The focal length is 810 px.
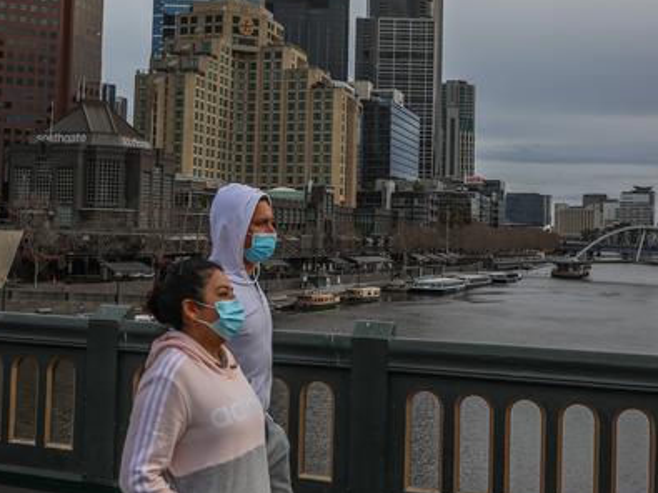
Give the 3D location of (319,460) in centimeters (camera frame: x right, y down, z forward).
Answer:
(-15, 311, 1189)

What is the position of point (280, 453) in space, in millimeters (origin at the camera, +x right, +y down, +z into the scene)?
(-224, 953, 3750)

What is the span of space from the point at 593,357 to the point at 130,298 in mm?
51764

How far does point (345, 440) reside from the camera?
552cm

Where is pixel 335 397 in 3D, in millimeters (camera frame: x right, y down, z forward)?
(42, 1022, 5549)

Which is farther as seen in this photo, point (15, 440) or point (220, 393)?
point (15, 440)

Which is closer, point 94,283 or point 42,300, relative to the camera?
point 42,300

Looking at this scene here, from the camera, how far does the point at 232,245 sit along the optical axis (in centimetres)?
396

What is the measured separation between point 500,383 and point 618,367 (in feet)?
2.37

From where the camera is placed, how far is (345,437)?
18.1 ft

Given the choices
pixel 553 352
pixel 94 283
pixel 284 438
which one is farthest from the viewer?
pixel 94 283

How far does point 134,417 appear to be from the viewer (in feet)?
9.35

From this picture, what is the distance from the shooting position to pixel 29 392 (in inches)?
1205

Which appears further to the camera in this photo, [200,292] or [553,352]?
[553,352]

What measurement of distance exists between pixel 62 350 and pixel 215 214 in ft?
8.84

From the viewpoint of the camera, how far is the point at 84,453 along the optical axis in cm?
593

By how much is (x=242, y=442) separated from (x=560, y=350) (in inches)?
115

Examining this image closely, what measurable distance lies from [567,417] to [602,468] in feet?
66.4

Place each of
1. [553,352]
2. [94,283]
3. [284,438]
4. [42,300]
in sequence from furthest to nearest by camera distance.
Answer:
[94,283] → [42,300] → [553,352] → [284,438]

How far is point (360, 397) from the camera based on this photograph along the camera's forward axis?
5464 millimetres

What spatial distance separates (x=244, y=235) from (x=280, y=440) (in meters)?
0.99

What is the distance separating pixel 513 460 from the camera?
19.6 metres

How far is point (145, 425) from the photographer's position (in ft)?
9.20
